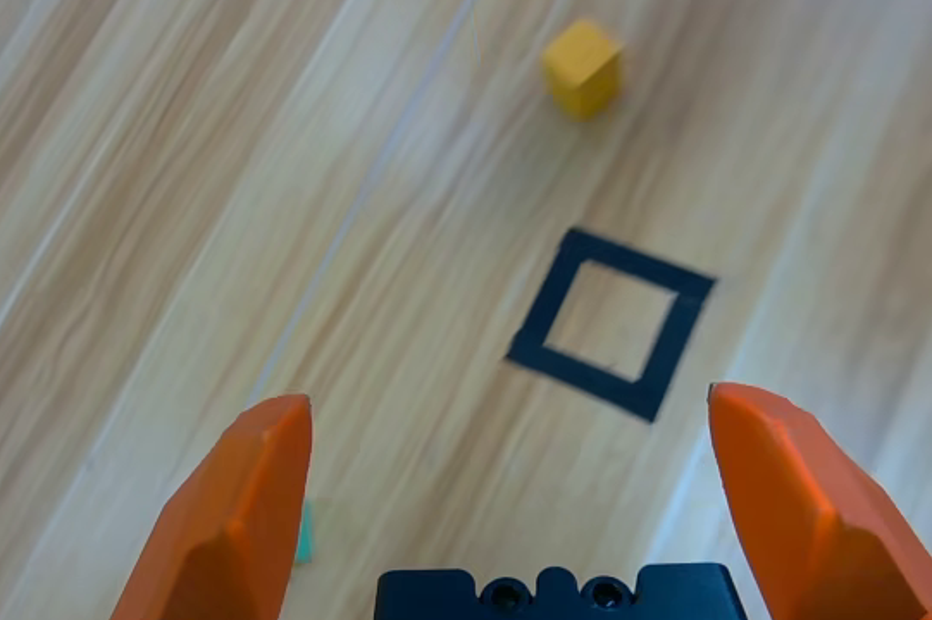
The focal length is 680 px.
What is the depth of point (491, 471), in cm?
42.7
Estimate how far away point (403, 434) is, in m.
0.447
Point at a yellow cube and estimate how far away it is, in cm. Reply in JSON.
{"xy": [581, 68], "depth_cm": 43.5}
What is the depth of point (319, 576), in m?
0.437
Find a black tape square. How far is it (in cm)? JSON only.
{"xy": [545, 297], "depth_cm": 44.7}
